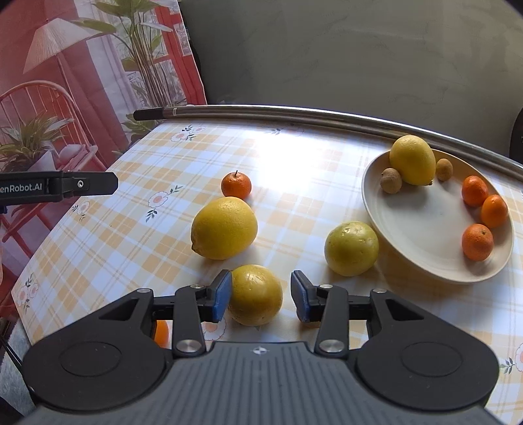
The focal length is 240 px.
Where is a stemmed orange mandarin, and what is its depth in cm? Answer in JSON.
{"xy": [235, 185], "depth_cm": 27.0}
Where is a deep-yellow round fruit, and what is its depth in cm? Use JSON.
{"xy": [255, 295], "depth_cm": 13.5}
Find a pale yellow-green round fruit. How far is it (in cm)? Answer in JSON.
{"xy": [351, 248], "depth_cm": 17.8}
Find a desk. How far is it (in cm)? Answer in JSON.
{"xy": [108, 229], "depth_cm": 29.4}
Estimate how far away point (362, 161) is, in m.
0.30
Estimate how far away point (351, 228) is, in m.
0.19
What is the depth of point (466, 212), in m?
0.21
